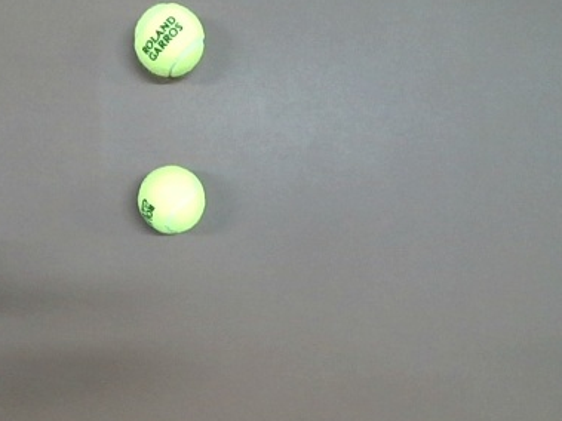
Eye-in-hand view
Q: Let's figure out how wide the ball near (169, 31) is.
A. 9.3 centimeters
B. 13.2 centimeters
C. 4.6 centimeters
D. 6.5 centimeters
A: D
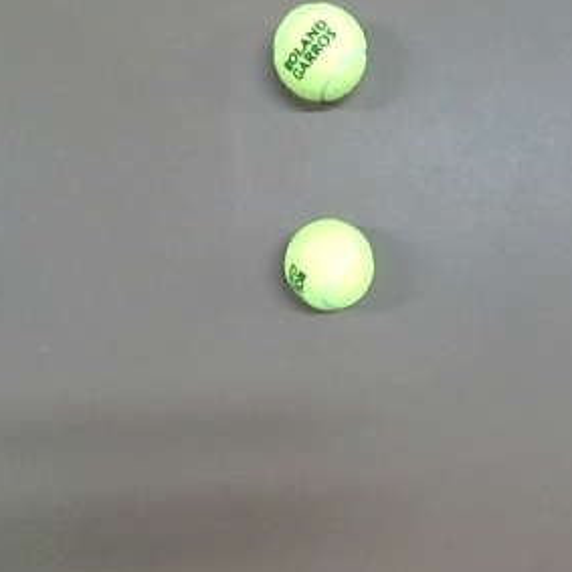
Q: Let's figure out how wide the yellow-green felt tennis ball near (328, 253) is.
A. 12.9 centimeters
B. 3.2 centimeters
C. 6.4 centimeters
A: C
